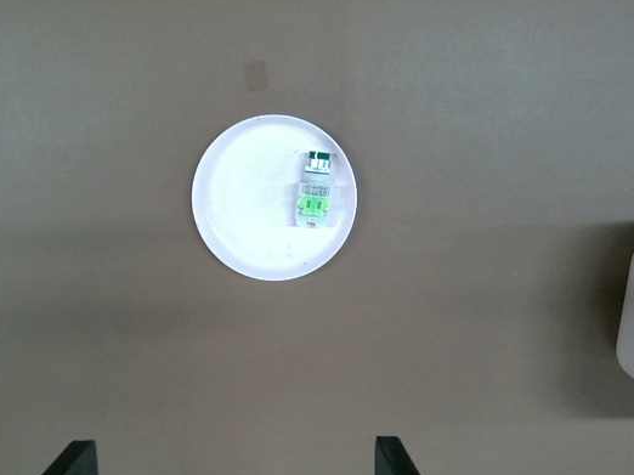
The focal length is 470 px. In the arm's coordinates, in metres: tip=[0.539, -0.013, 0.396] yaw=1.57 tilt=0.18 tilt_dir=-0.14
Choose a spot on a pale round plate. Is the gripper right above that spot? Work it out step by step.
Pale round plate: pixel (249, 169)
Going straight down, the gripper lands at: (268, 234)
Gap right in the picture: about -0.020 m
Gap up in the picture: about 0.076 m
Picture right, in the arm's axes = (cos(yaw), sin(yaw)) = (cos(1.57), sin(1.57)) = (0.001, 1.000)
Picture up, in the arm's axes = (-sin(yaw), cos(yaw)) = (-1.000, 0.001)
Move = gap right * picture right + gap up * picture up = -0.020 * (0.001, 1.000) + 0.076 * (-1.000, 0.001) = (-0.076, -0.020) m
Target = tip + move = (0.539, -0.013) + (-0.076, -0.020) = (0.463, -0.033) m
Distance to move = sqrt((-0.076)^2 + (-0.020)^2) = 0.079 m
Lined up (within 0.02 m)? 0.079 >= 0.02, so no
